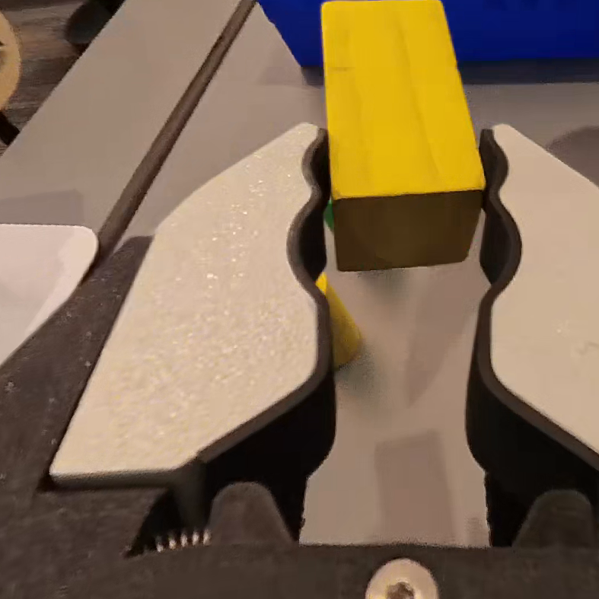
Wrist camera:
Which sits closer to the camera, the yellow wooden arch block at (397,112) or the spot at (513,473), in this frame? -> the spot at (513,473)
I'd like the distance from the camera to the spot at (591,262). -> about 8.5 cm
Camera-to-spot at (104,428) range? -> about 7.5 cm
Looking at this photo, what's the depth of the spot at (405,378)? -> about 33.4 cm
